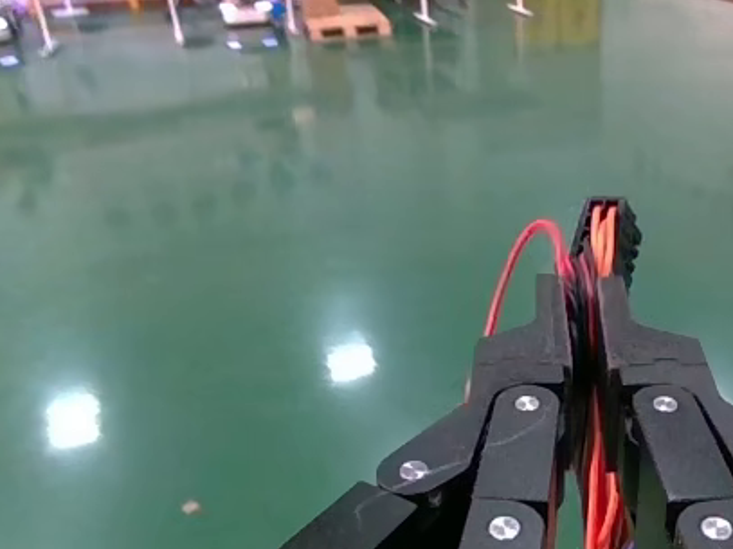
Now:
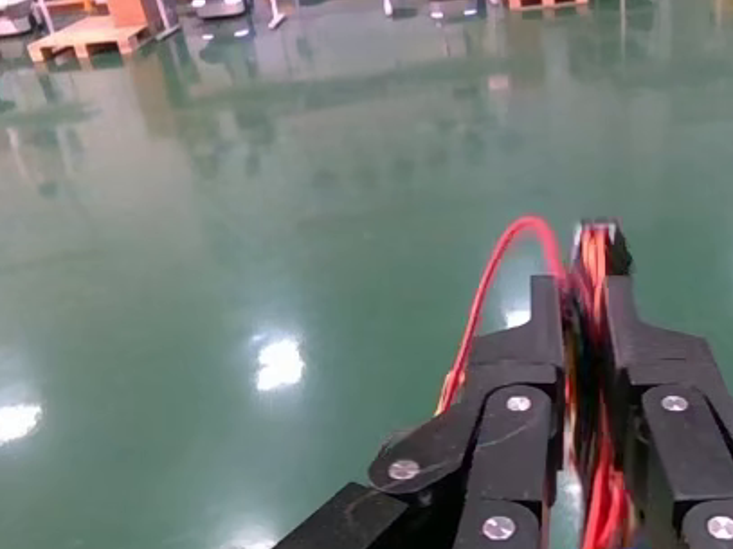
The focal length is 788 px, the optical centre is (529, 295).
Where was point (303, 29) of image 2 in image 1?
[84, 58]
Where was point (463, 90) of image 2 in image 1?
[267, 123]
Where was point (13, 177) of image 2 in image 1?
out of view
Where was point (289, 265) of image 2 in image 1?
[70, 315]
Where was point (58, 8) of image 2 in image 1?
out of view
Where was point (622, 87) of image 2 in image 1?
[427, 118]
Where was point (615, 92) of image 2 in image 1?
[420, 123]
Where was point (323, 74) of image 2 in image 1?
[108, 107]
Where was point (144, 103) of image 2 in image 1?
out of view
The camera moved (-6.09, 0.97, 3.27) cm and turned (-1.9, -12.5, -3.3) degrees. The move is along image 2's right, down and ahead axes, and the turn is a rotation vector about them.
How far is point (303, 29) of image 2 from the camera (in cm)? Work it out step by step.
Same point in image 1: (84, 58)
Lens distortion: small
Without the rotation = (84, 58) rotated by (1.9, 12.5, 3.3) degrees = (299, 33)
Disparity in x = 299 − 303 = -4 px, too small to triangulate
Depth ≈ 662.3 cm
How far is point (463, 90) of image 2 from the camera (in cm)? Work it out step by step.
Same point in image 1: (267, 123)
Lens distortion: small
Without the rotation = (267, 123) rotated by (1.9, 12.5, 3.3) degrees = (457, 94)
Disparity in x = 457 − 463 = -6 px, too small to triangulate
Depth ≈ 482.1 cm
